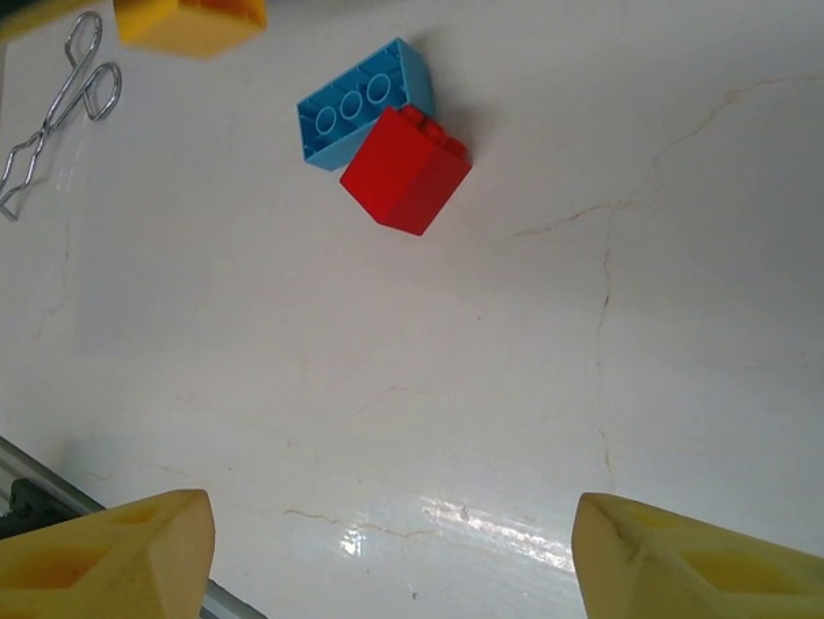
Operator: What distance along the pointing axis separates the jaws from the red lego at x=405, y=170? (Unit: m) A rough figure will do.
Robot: 0.15 m
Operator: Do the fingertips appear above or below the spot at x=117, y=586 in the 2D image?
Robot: above
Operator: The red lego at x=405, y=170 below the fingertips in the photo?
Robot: no
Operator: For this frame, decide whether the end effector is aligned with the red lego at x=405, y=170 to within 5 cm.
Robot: yes
